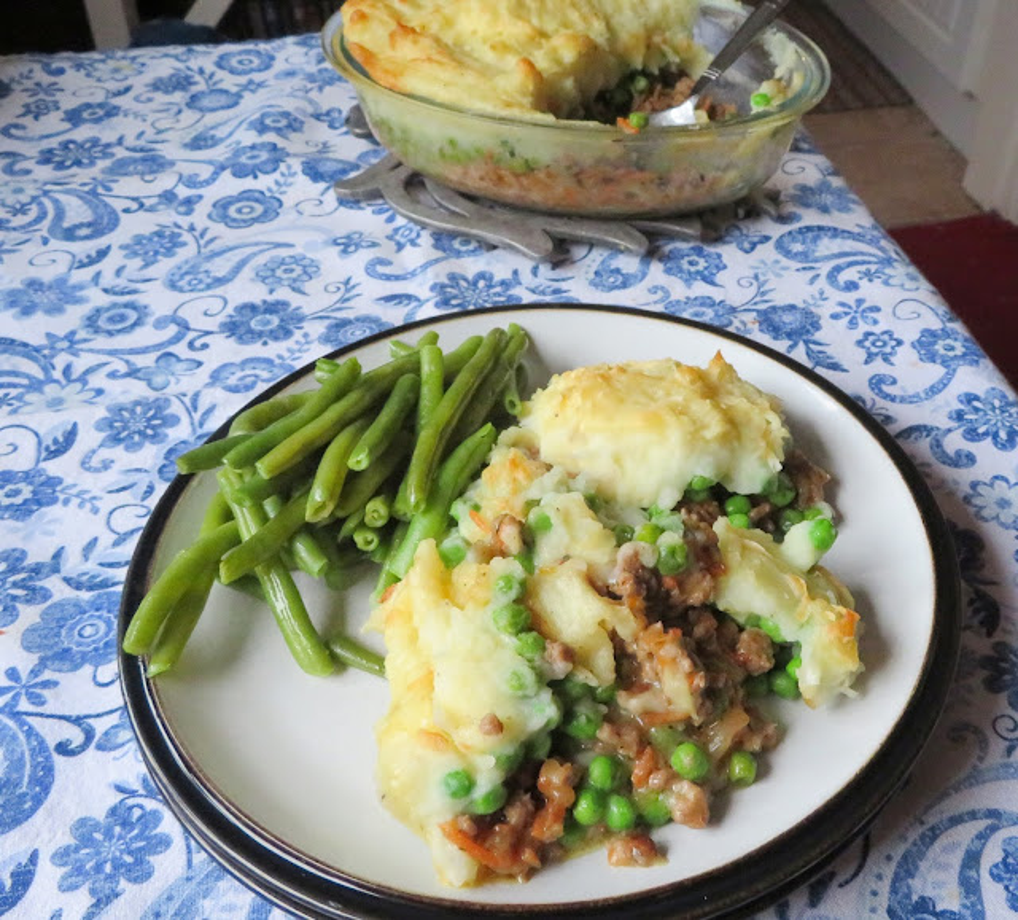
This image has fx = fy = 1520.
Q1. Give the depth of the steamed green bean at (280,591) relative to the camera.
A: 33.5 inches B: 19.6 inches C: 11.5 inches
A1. B: 19.6 inches

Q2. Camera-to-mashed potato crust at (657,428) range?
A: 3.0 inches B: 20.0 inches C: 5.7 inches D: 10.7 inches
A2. B: 20.0 inches

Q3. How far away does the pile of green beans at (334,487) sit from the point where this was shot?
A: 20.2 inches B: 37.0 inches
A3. A: 20.2 inches

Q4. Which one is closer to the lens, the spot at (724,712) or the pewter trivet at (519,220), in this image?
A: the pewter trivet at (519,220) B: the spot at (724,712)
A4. B: the spot at (724,712)

